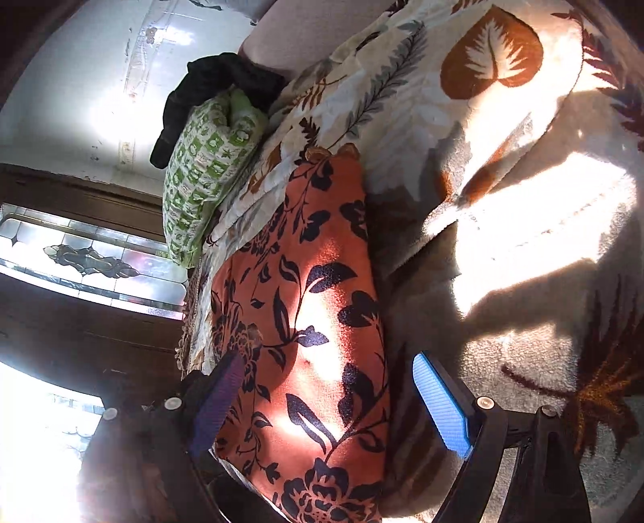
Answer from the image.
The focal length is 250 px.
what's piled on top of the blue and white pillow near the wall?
that pillow's green and white; a black cloth is on it
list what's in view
pillows, leaf-print blanket, dark cloth, windows, gripper fingers
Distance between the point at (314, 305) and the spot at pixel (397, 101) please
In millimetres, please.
215
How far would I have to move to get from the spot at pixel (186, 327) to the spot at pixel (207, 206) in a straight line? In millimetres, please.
370
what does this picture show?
A two-fingered gripper is over a patterned pillow on a leaf-print blanket, with sunlight falling across it and windows set in dark wood at the left.
